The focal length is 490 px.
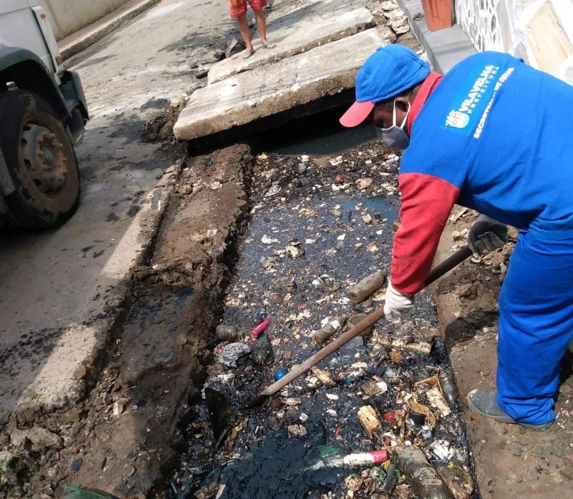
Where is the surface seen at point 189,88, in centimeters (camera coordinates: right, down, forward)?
(-140, -233, 705)

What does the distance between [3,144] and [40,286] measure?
1134 mm

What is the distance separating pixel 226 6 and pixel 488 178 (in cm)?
1186

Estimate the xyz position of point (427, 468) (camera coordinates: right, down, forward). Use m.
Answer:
(0.64, 0.99, 2.21)

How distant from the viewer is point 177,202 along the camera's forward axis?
460 cm

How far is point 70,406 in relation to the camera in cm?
275

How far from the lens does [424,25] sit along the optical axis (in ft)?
18.8

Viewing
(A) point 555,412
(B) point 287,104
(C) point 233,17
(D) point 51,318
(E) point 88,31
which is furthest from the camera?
(E) point 88,31

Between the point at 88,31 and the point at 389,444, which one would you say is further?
the point at 88,31

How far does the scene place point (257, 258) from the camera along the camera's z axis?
3.91 meters

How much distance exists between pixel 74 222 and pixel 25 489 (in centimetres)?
259

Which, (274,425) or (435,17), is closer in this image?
(274,425)

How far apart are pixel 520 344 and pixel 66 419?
7.69ft

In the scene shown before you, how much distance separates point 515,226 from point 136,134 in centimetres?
513

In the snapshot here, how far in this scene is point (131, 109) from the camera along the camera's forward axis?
673cm

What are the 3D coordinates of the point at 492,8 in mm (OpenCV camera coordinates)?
(1675, -1965, 3971)

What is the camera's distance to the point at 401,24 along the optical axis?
6.38 meters

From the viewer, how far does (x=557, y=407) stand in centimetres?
221

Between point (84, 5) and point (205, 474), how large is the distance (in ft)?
46.9

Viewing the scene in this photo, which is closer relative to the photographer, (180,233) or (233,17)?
(180,233)

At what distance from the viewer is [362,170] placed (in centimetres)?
464

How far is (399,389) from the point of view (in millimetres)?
2660

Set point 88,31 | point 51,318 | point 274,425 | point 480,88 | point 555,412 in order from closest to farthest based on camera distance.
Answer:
1. point 480,88
2. point 555,412
3. point 274,425
4. point 51,318
5. point 88,31
